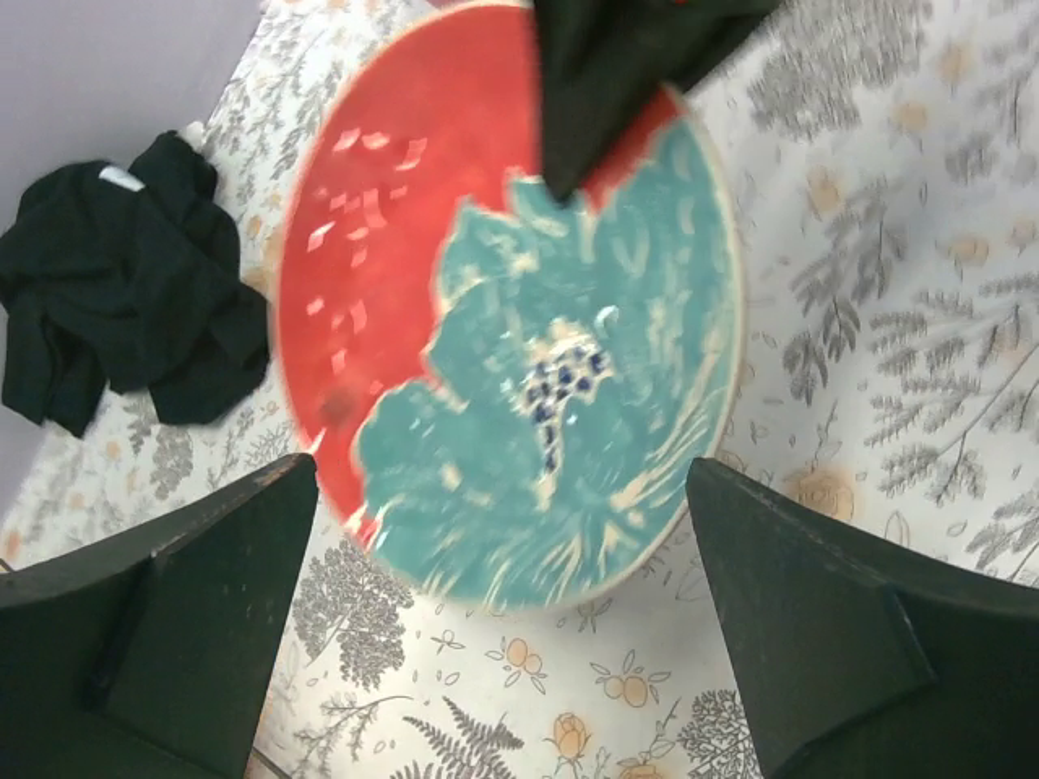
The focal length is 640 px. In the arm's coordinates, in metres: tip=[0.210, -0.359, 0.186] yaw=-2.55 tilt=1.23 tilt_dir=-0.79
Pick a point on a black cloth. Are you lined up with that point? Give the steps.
Black cloth: at (124, 296)
Going straight down, the gripper lands at: (601, 507)
Offset right in the picture ≈ -0.379 m
Offset up in the picture ≈ 0.179 m
Picture right, in the arm's axes = (cos(yaw), sin(yaw)) = (cos(-2.55), sin(-2.55)) = (-0.830, -0.558)
Picture up, in the arm's axes = (-sin(yaw), cos(yaw)) = (0.558, -0.830)
Move = offset right × picture right + offset up × picture up = -0.379 × (-0.830, -0.558) + 0.179 × (0.558, -0.830) = (0.414, 0.063) m
New position = tip + move = (0.210, -0.359) + (0.414, 0.063) = (0.624, -0.296) m
Length of the move = √(0.414² + 0.063²) = 0.419 m
Lined up (within 0.02 m)? 0.419 ≥ 0.02, so no
